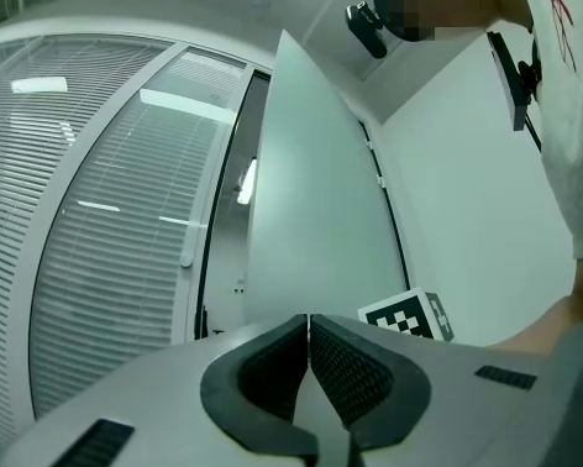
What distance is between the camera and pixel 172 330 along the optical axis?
37.4 centimetres

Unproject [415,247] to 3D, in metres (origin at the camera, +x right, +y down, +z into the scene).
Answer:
(0.661, 0.082, 0.874)

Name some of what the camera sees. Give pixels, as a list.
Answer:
- door (320, 197)

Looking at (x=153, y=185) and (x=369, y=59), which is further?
(x=369, y=59)

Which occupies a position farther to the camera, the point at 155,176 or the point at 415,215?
the point at 415,215

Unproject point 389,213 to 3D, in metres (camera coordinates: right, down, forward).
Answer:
(0.523, -0.107, 0.911)

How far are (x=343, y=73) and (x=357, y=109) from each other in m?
0.809

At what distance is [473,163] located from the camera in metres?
0.699

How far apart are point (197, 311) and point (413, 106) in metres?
1.764

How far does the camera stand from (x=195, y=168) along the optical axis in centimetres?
53.1

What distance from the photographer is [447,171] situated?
83.9 cm

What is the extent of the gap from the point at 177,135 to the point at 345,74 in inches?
76.92

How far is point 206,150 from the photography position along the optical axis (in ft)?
1.859

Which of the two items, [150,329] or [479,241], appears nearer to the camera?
[150,329]

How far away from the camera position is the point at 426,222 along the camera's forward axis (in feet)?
3.079

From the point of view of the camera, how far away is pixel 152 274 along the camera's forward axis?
39.6 centimetres

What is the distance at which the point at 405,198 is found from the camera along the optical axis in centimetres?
102.6

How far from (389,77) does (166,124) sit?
2320 mm
